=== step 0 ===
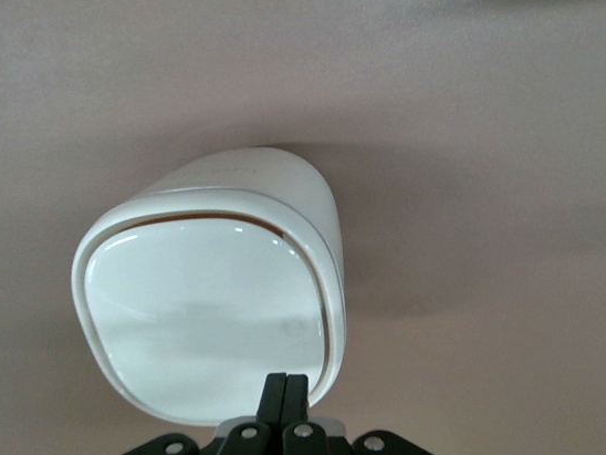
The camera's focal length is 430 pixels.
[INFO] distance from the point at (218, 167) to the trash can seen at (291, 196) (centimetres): 6
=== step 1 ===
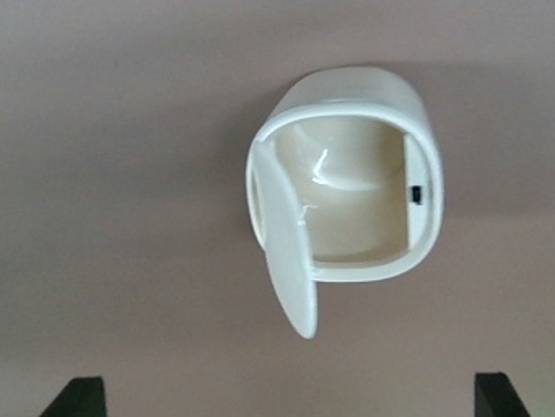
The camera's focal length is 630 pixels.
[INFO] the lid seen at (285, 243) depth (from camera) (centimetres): 43
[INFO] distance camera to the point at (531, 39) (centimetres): 48
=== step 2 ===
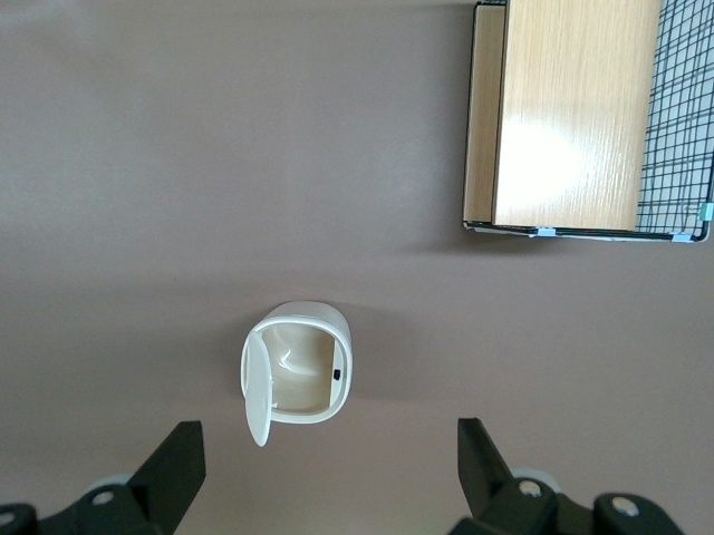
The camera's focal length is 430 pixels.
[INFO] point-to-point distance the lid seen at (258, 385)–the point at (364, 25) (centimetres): 50
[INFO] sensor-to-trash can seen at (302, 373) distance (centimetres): 65
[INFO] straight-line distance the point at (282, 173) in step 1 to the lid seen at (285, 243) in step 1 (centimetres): 5
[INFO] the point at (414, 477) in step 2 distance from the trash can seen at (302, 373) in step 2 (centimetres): 25
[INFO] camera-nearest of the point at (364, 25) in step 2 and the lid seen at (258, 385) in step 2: lid seen at (258, 385) in step 2
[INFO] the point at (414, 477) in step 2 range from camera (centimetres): 68
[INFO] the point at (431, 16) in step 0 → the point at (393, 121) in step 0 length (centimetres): 7
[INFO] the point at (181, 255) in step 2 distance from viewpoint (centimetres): 64
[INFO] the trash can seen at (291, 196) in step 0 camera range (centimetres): 22
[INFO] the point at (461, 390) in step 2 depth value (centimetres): 66
